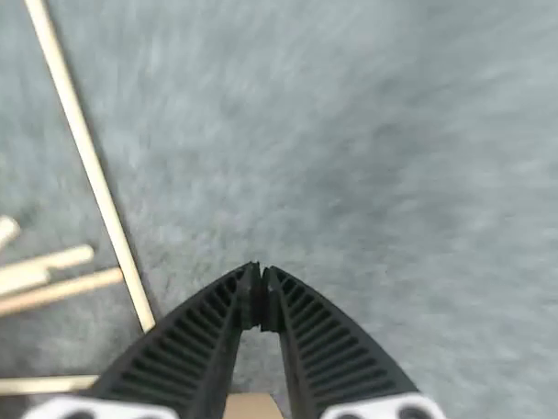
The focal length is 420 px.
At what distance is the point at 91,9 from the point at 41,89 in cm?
4.1

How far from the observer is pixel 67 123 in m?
0.184

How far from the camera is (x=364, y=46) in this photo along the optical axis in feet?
0.677

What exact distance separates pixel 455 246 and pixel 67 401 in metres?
0.200

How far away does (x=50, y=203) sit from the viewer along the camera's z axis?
0.608 ft

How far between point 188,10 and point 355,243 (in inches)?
5.36

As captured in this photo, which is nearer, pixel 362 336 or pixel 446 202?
pixel 362 336

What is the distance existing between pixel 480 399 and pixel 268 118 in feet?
0.633

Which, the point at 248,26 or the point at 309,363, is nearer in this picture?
the point at 309,363

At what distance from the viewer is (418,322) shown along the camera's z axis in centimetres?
22.2

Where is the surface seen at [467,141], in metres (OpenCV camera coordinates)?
(0.100, -0.036, 0.221)

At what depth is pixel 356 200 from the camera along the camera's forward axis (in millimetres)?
212

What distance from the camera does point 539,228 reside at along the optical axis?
0.233 meters

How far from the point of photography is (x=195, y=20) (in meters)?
0.190

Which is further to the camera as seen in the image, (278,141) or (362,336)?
(278,141)

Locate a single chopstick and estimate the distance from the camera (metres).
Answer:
(83, 146), 0.186 metres

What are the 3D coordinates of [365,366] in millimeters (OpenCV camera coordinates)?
(19, 34, 90)

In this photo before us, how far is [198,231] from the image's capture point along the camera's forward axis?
19.9 centimetres
